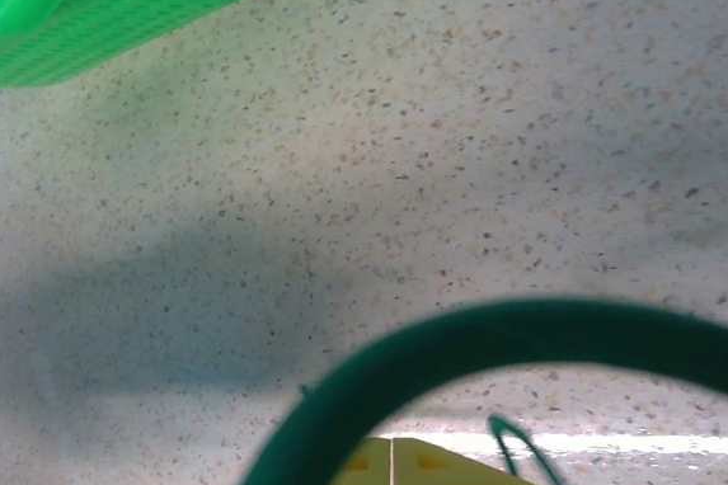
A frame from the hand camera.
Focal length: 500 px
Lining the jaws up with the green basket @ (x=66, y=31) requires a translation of 11.7 cm to the left and 7.3 cm up.
